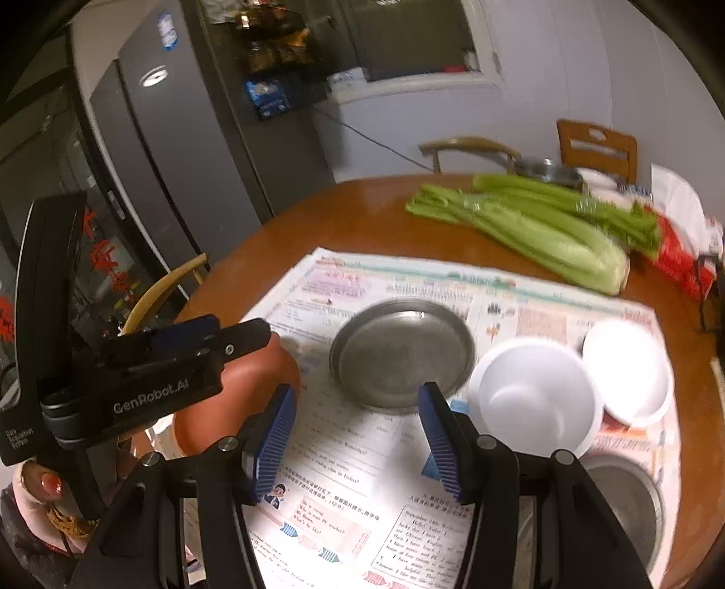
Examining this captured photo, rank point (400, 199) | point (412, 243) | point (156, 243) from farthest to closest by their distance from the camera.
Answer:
point (156, 243) > point (400, 199) > point (412, 243)

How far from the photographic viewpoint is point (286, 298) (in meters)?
0.394

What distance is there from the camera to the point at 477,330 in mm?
274

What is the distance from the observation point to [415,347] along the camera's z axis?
0.920 feet

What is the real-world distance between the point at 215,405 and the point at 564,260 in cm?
45.3

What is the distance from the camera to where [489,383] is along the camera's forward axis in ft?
0.643

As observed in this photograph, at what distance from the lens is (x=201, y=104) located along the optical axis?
23.63 inches

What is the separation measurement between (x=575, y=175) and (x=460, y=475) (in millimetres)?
640

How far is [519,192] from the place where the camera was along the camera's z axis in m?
0.409

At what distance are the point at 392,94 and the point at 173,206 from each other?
1137 mm

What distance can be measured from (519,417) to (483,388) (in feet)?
0.184

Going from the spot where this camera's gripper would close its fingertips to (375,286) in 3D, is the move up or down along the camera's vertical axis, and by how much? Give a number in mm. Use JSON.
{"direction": "up", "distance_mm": 76}

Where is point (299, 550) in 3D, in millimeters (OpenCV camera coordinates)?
(-48, 187, 160)

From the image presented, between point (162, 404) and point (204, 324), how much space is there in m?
0.119

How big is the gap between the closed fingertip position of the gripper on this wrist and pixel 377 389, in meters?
0.131

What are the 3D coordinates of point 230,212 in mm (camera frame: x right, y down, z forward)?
(-496, -401, 935)

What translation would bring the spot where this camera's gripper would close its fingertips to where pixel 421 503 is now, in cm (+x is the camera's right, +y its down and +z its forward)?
(4.5, 10.5, 4.4)

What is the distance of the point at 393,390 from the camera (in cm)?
25.1

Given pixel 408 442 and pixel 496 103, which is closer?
pixel 408 442

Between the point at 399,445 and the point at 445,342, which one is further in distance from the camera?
the point at 445,342

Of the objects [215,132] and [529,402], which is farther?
[215,132]

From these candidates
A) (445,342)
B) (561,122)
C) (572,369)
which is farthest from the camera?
(561,122)

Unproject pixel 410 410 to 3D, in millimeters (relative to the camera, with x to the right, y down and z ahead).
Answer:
(44, 83, 232)

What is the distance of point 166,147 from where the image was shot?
75.0 centimetres

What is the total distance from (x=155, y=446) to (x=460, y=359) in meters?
0.377

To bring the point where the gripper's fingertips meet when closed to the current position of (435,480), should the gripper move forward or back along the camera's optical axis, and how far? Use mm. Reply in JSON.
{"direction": "forward", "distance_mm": 53}

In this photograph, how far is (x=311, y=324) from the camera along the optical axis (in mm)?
343
